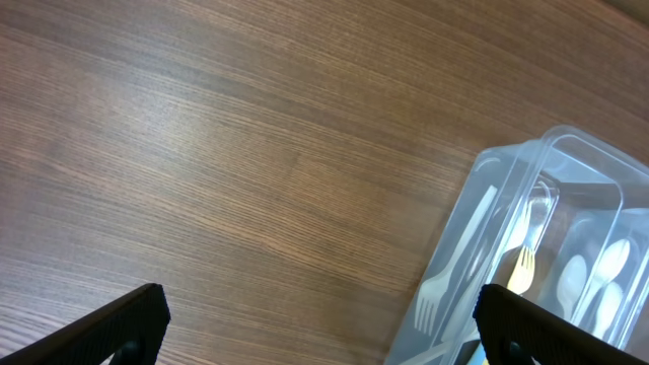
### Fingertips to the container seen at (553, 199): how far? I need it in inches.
14.4 in, roughly.

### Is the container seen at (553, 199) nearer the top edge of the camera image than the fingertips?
Yes.

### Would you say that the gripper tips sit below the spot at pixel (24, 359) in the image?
No.

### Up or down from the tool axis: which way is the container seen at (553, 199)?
It's down in the gripper's frame.

